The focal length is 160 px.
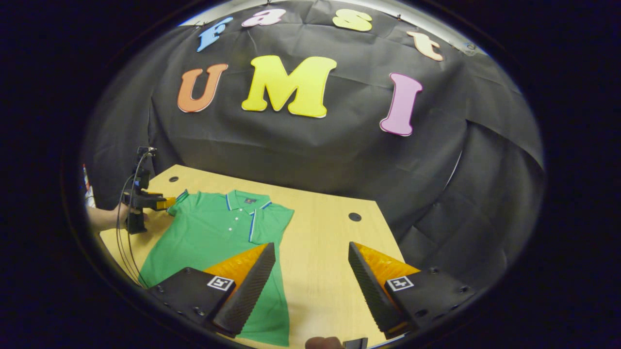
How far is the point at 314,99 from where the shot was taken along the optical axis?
517 mm

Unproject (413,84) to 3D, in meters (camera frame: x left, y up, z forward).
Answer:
(-0.412, 0.433, 0.411)

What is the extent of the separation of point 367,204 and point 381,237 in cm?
22.3

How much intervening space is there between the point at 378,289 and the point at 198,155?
87.1cm

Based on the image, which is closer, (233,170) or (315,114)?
(315,114)

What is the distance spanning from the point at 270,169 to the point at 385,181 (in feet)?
1.716

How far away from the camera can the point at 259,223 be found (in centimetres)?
45.8

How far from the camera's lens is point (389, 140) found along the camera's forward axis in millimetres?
562

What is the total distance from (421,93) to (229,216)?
912mm

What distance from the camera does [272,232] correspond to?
0.435 metres

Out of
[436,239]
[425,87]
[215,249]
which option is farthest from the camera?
[436,239]

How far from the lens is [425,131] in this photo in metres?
0.513

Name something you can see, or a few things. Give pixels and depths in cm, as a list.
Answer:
- table (320, 228): 49.9 cm
- shirt (213, 237): 35.9 cm

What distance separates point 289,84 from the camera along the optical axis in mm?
489

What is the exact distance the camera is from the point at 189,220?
0.378 m

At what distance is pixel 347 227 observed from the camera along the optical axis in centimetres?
51.9

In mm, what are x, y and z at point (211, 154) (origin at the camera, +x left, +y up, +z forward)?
(486, 130, 637)

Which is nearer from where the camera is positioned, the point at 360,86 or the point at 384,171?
the point at 360,86
